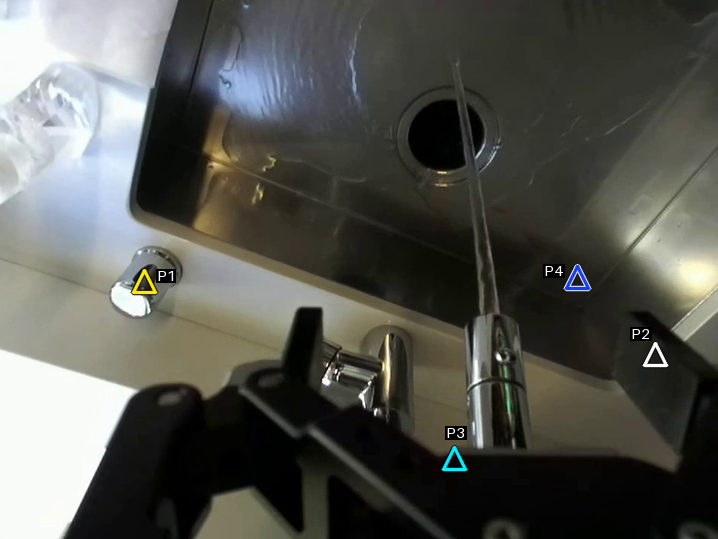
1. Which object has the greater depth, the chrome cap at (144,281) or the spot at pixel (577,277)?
spot at pixel (577,277)
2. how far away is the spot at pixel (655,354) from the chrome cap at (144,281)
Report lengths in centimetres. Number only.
44.4
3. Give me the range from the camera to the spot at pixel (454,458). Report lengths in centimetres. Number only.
8.4
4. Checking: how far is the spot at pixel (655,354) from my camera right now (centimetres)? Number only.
13.8
